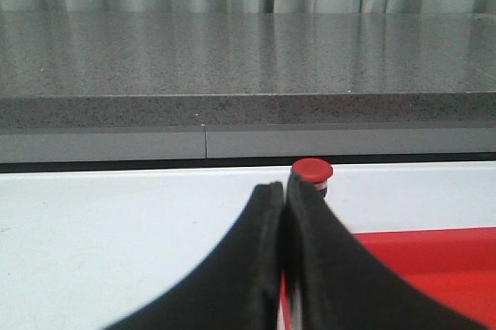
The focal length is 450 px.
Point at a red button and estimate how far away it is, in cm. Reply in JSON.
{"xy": [314, 170], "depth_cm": 41.1}
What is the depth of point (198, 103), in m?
0.545
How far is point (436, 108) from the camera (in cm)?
56.6
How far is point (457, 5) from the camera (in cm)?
114.6
